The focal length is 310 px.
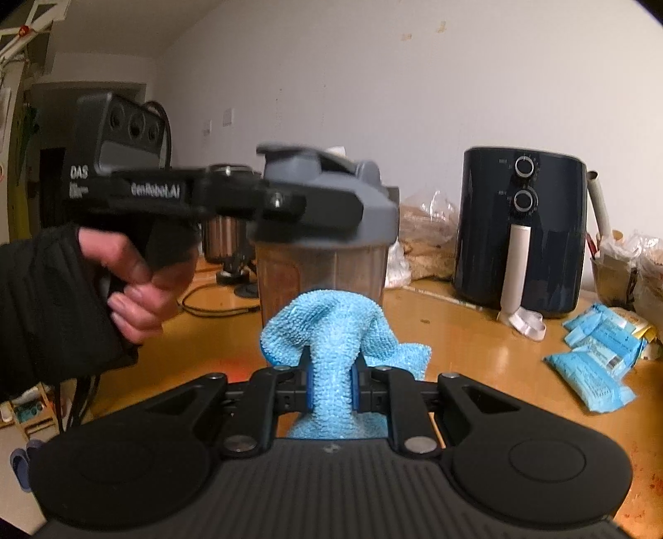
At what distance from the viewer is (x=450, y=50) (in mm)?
757

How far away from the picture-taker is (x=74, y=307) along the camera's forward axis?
0.145 metres

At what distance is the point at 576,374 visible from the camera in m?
0.244

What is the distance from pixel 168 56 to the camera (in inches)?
70.86

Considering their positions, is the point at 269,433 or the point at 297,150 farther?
the point at 297,150

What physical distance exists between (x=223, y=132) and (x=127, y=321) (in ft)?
5.360

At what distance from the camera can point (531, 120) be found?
682mm

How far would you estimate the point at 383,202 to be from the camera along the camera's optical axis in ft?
0.528

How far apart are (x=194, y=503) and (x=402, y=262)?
2.080 ft

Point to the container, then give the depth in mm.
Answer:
[319, 274], 158 mm

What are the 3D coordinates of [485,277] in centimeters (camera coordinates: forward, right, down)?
(48.3, 26.8, -0.5)

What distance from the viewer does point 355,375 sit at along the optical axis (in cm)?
10.3

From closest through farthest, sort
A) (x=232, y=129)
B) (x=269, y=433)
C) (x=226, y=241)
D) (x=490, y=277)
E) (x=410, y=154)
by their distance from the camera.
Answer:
(x=269, y=433) → (x=490, y=277) → (x=226, y=241) → (x=410, y=154) → (x=232, y=129)

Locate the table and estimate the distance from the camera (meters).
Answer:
(468, 348), 0.360 meters

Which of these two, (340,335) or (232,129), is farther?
(232,129)

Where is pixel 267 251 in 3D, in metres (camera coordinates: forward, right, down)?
(0.162, -0.033, -0.016)

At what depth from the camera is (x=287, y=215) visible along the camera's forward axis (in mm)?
131

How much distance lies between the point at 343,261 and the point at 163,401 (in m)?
0.110

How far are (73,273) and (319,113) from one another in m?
1.196
